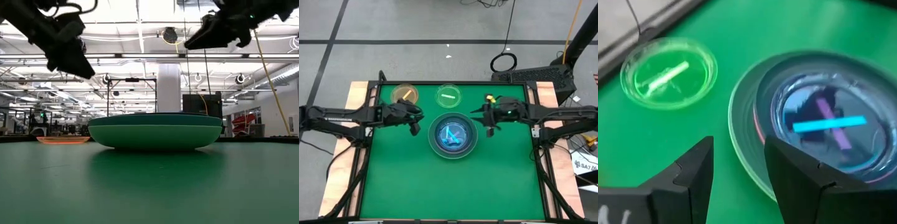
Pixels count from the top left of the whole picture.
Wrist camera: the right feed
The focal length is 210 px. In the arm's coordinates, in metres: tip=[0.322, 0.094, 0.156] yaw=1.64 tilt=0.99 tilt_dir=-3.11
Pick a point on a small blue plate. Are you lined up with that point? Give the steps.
Small blue plate: at (829, 120)
Going straight down, the gripper lands at: (722, 210)
Offset right in the image ~ 0.140 m
Offset up in the image ~ 0.102 m
Image right, in the arm's axes = (cos(yaw), sin(yaw)) = (cos(1.64), sin(1.64)) = (-0.069, 0.998)
Image up, in the arm's axes = (-sin(yaw), cos(yaw)) = (-0.998, -0.069)
Move = offset right * image right + offset up * image up = 0.140 * (-0.069, 0.998) + 0.102 * (-0.998, -0.069) = (-0.111, 0.133) m
New position = tip + move = (0.322, 0.094) + (-0.111, 0.133) = (0.211, 0.227) m
Distance to move = sqrt((-0.111)**2 + 0.133**2) = 0.173 m
Lined up (within 0.02 m)? 0.173 >= 0.02, so no
